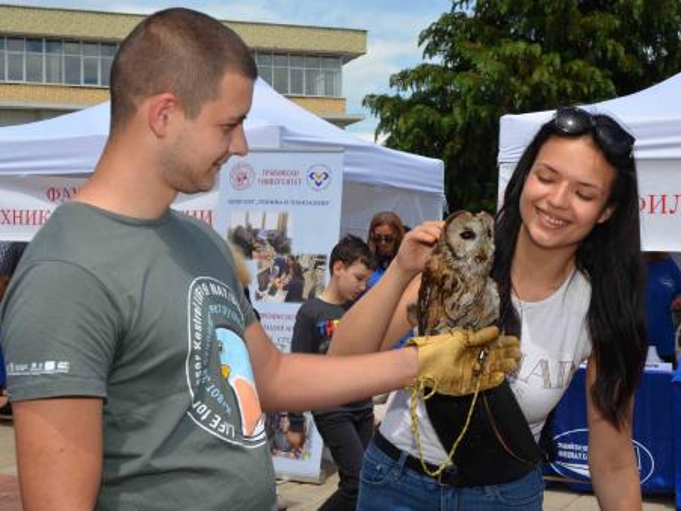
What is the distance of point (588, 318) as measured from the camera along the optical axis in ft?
7.65

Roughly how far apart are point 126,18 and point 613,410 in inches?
1894

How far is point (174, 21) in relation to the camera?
1.55 metres

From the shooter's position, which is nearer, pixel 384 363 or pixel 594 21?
pixel 384 363

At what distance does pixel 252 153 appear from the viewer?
21.8 ft

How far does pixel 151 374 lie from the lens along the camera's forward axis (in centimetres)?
144

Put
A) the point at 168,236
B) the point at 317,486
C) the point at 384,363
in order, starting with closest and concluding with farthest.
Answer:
the point at 168,236 → the point at 384,363 → the point at 317,486

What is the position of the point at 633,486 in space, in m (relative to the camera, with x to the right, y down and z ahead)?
(0.77, 0.61, 2.38)

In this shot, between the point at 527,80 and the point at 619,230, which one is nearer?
the point at 619,230

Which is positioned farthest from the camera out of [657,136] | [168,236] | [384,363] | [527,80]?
[527,80]

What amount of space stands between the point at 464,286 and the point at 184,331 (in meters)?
0.73

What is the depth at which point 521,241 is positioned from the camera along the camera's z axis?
2.35 meters

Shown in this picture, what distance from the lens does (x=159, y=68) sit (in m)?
1.49

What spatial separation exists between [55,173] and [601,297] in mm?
5995

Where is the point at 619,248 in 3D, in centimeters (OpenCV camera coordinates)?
(74, -2, 237)

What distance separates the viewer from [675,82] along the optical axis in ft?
20.2

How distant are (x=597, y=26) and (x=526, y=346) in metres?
19.3

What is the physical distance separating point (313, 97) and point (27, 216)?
1726 inches

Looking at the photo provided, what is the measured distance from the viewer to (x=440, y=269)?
1.99 metres

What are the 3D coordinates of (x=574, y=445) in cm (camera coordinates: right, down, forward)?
(167, 135, 641)

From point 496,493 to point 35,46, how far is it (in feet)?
162

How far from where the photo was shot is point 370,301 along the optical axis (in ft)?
7.26

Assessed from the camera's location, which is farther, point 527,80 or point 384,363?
point 527,80
